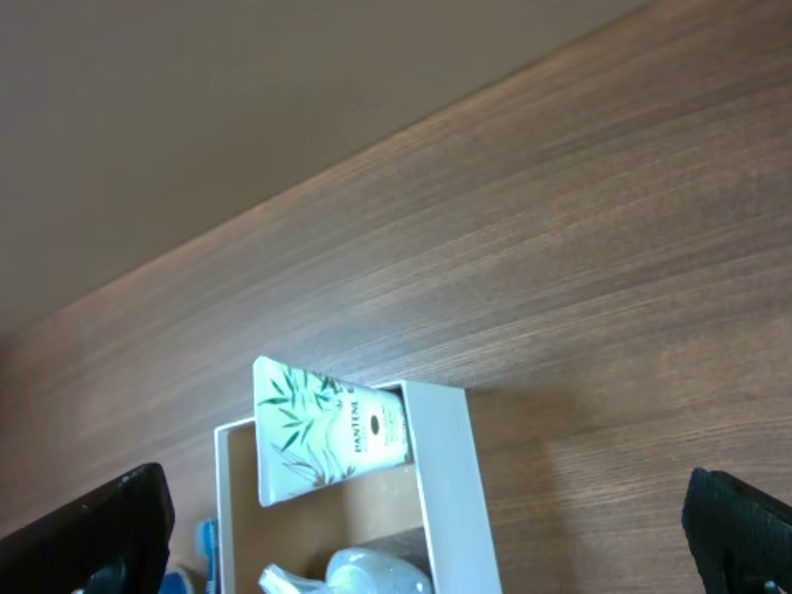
**What's the camera depth reading for the small white tube at (332, 423)?**
311 mm.

**Quick one: lateral offset from the jaws to the small white tube at (332, 423)?**
65 mm left.

